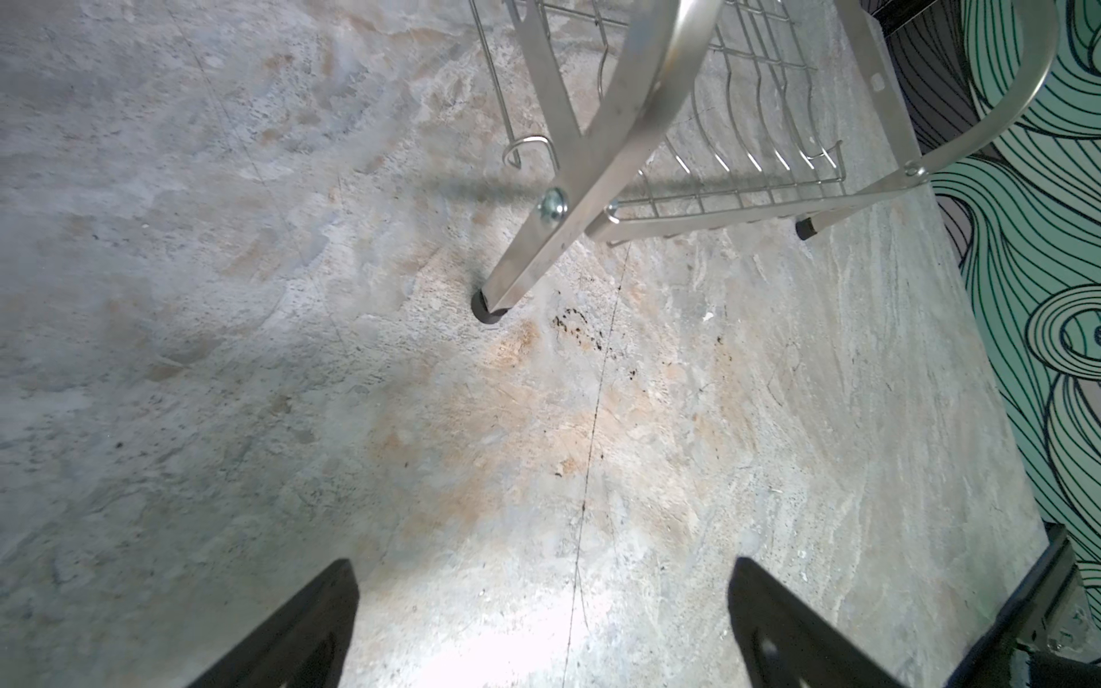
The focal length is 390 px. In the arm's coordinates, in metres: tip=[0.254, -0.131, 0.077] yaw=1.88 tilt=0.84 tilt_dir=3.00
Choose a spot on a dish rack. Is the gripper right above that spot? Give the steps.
Dish rack: pixel (608, 136)
Spot straight below the gripper: (459, 534)
Gap right in the picture ~ -0.001 m
Gap up in the picture ~ 0.089 m
Picture right, in the arm's axes = (cos(yaw), sin(yaw)) = (cos(1.88), sin(1.88)) = (-0.304, 0.953)
Picture up, in the arm's axes = (-sin(yaw), cos(yaw)) = (-0.953, -0.304)
Move = gap right * picture right + gap up * picture up = -0.001 * (-0.304, 0.953) + 0.089 * (-0.953, -0.304) = (-0.085, -0.028) m
Goal = tip + move = (0.254, -0.131) + (-0.085, -0.028) = (0.169, -0.159) m
Distance to move = sqrt((-0.085)**2 + (-0.028)**2) = 0.089 m
Lined up (within 0.02 m)? 0.089 >= 0.02, so no
